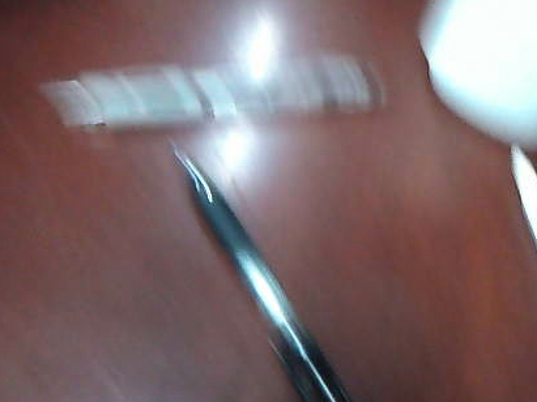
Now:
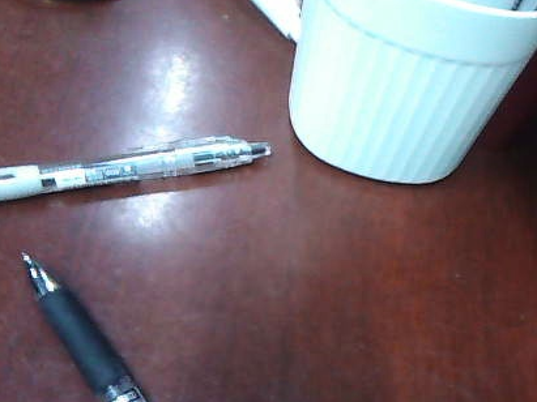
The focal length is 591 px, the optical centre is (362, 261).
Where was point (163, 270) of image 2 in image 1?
[295, 190]
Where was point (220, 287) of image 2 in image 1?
[341, 208]
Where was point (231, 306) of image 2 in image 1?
[350, 224]
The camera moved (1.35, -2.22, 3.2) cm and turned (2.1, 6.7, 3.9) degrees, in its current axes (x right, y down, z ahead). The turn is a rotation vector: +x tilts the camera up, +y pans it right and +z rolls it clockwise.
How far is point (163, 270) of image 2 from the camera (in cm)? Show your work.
Match in image 1: (295, 190)
Lens distortion: small
With the camera's turn undone = (295, 190) rotated by (-2.1, -6.7, -3.9) degrees = (220, 218)
Parallax in x = 220 − 163 = 57 px
Pixels from centre = 220 − 362 = -142 px
Depth = (focal length × move right − pixels from centre × move ahead) / parallax = (591 × 1.35 − (-142) × 3.2) / 57 = (797.85 − (-454.4)) / 57 = 1252.25 / 57 = 22.0 cm
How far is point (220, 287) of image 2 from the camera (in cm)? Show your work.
Match in image 1: (341, 208)
Lens distortion: small
With the camera's turn undone = (341, 208) rotated by (-2.1, -6.7, -3.9) degrees = (269, 233)
Parallax in y = 233 − 287 = -54 px
Pixels from centre = 233 − 261 = -28 px
Depth = (focal length × move down − pixels from centre × move ahead) / parallax = (591 × (-2.22) − (-28) × 3.2) / (-54) = (-1312.02 − (-89.6)) / (-54) = -1222.42 / (-54) = 22.6 cm
